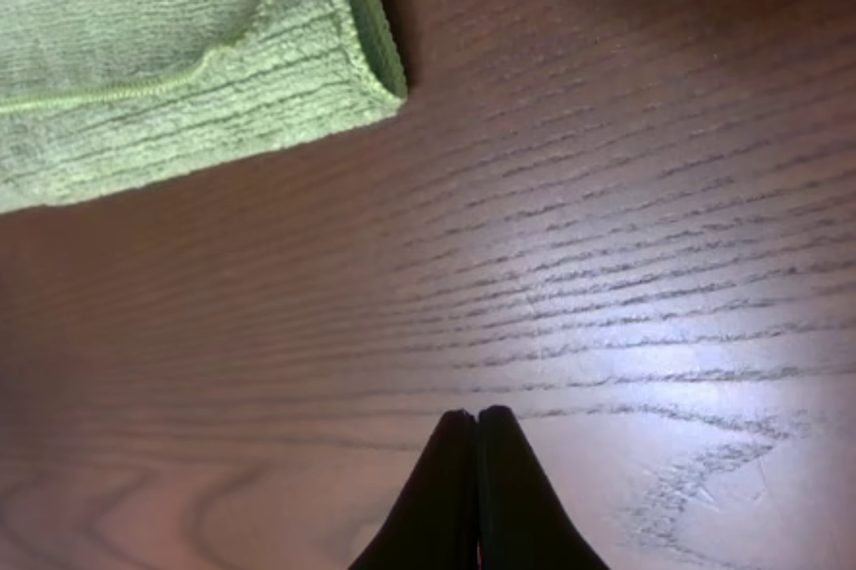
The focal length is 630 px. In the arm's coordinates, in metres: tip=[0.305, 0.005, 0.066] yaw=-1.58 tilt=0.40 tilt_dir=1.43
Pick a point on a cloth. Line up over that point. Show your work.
Cloth: pixel (120, 33)
Where the gripper would land: (587, 257)
Offset right in the image ≈ -0.136 m
Offset up in the image ≈ 0.053 m
Image right, in the arm's axes = (cos(yaw), sin(yaw)) = (cos(-1.58), sin(-1.58)) = (-0.009, -1.000)
Image up, in the arm's axes = (-sin(yaw), cos(yaw)) = (1.000, -0.009)
Move = offset right × image right + offset up × image up = -0.136 × (-0.009, -1.000) + 0.053 × (1.000, -0.009) = (0.054, 0.136) m
Target = tip + move = (0.305, 0.005) + (0.054, 0.136) = (0.359, 0.141) m
Length of the move = √(0.054² + 0.136²) = 0.146 m
Lined up already (within 0.02 m)? 0.146 ≥ 0.02, so no
